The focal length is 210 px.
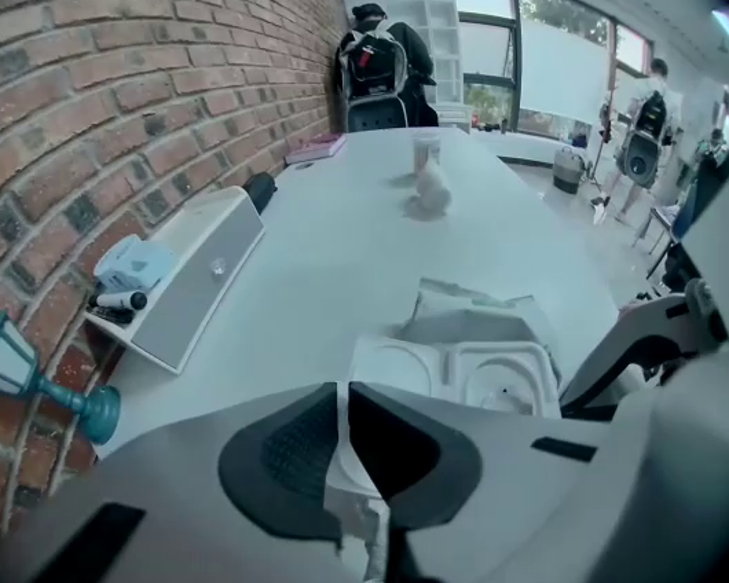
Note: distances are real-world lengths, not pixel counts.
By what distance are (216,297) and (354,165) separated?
438mm

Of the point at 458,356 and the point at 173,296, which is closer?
the point at 458,356

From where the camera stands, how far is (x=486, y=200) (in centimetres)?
30.3

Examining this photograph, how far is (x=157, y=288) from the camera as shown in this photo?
0.439 feet

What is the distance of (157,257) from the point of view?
0.440 feet

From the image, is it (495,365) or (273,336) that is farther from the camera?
(273,336)

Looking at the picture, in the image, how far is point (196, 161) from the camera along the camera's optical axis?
0.26 meters

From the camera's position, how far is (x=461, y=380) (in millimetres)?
112

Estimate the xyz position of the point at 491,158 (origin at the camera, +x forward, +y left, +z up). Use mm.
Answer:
(442, -336, 335)

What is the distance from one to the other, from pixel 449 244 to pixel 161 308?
0.31 m

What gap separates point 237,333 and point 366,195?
296 mm

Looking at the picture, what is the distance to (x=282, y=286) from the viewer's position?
8.71 inches

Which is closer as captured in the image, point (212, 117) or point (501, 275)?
point (501, 275)

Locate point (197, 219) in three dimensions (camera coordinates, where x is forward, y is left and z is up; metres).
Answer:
(0.217, 0.222, 0.097)

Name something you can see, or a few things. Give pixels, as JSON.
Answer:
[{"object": "lid", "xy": [388, 365]}]

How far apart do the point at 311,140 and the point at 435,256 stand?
2.411 feet

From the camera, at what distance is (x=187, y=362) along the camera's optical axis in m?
0.16

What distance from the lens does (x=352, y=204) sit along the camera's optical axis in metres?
0.33
